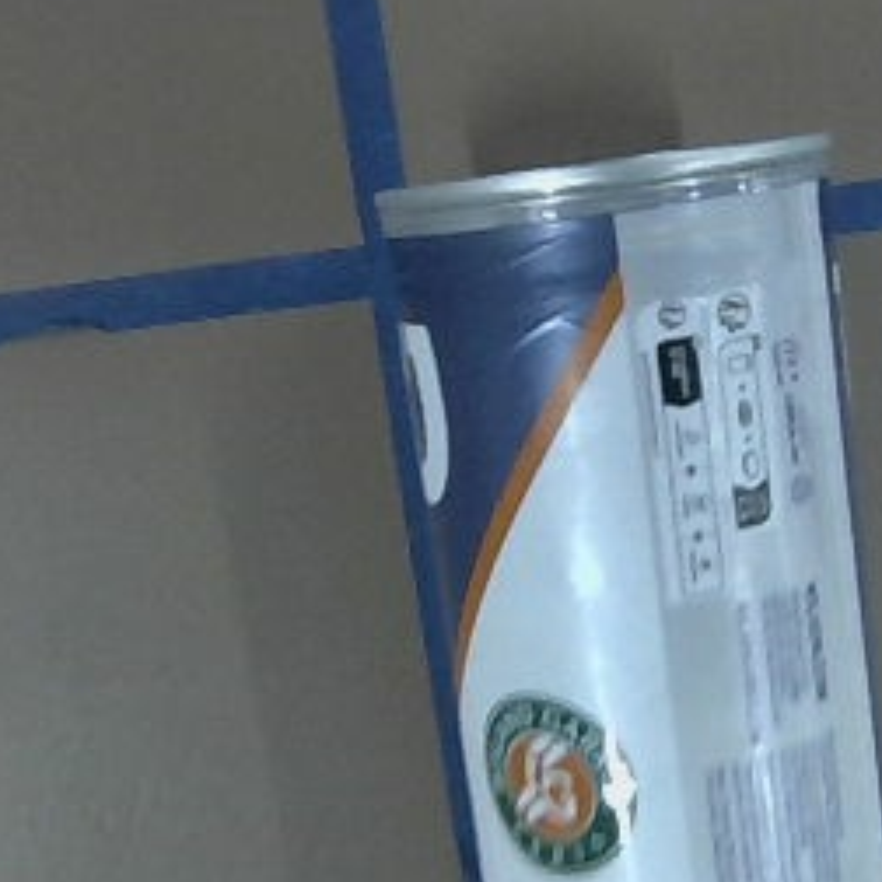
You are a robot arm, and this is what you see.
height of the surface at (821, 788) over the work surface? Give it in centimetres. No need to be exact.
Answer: 7
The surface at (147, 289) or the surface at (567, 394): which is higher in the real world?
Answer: surface at (567, 394)
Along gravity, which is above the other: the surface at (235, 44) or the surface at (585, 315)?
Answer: surface at (585, 315)
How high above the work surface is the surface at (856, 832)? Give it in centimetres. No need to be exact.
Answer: 6
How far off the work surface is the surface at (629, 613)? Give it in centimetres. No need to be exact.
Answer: 7
